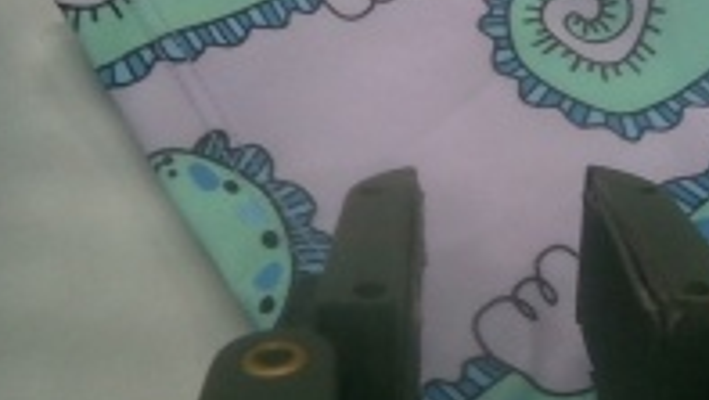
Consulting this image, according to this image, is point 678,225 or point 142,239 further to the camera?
point 142,239

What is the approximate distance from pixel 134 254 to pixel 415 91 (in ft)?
0.161

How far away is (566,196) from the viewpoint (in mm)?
107

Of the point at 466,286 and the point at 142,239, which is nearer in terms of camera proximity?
the point at 466,286

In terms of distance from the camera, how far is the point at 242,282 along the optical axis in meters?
0.109

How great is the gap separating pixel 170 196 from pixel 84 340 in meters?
0.024

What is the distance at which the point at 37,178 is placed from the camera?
0.419 feet

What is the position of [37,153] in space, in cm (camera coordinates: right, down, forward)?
(-5.0, -0.8, 13.0)

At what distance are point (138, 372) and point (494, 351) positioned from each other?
2.01 inches

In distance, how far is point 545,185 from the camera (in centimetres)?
10.9

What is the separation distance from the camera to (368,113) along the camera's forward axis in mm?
117

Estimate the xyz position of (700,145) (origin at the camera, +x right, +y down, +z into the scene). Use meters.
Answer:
(0.053, -0.008, 0.116)

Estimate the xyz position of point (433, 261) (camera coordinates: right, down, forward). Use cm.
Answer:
(1.0, 0.8, 10.0)

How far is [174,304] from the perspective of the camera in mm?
118

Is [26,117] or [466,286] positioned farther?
[26,117]

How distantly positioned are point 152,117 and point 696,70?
9.2 cm

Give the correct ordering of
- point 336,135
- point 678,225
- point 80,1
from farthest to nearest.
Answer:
point 80,1 → point 336,135 → point 678,225

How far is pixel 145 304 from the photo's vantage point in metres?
0.118

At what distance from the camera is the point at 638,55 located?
0.428ft

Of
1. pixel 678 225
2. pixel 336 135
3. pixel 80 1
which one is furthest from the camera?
pixel 80 1

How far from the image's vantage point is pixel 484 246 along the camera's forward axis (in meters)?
0.101

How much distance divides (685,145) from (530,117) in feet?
0.077
